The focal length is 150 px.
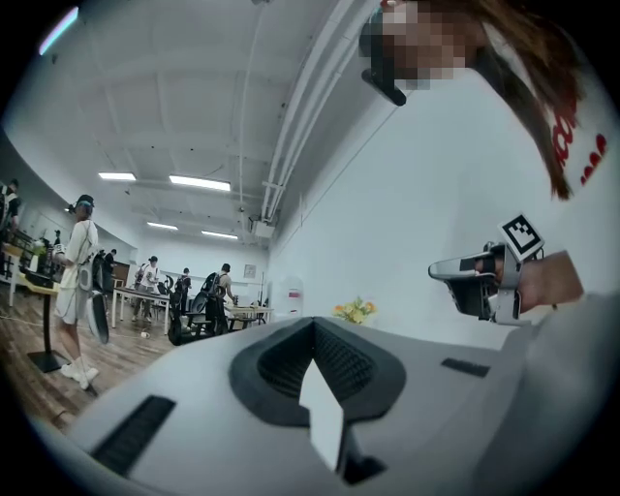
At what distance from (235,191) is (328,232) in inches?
123.85

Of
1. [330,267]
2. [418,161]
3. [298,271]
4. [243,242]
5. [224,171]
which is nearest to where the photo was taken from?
[418,161]

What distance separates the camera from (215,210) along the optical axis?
12.856 feet

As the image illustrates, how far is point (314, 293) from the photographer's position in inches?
57.72

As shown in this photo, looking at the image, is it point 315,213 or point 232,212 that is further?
point 232,212

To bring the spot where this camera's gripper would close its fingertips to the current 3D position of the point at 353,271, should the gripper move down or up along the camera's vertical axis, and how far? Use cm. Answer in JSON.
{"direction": "down", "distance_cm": 11.8}

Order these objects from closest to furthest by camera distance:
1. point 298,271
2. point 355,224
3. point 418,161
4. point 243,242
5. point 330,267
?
1. point 418,161
2. point 355,224
3. point 330,267
4. point 298,271
5. point 243,242

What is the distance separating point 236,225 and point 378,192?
193.63 inches

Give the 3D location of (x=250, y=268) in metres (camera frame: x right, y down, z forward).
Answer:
(-2.217, 0.814, 5.007)

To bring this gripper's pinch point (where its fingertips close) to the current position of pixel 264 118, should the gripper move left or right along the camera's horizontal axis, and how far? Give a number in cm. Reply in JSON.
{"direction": "left", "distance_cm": 78.9}

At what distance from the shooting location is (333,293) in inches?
44.60

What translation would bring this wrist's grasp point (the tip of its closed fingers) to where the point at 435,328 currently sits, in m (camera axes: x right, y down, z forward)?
(0.458, 0.259, 0.298)

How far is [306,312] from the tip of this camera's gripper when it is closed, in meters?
1.617

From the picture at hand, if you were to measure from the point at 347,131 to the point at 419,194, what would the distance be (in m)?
1.208

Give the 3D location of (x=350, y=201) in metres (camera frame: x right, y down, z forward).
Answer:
(0.299, -0.354, 1.089)

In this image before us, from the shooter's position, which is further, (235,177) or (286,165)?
(235,177)

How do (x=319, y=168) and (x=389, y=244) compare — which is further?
(x=319, y=168)

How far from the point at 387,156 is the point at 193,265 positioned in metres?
6.092

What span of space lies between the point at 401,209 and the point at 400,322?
0.538 metres

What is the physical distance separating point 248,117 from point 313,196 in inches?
72.00

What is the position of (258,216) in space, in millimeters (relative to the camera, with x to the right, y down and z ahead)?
(-1427, -797, 3711)

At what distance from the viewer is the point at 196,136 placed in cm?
190.1

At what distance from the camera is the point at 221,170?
2.734m

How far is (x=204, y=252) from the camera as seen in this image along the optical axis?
4630 millimetres

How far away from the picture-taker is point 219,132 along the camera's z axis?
1.958 m

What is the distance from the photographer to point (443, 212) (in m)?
0.454

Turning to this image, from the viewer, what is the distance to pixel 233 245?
5.003 metres
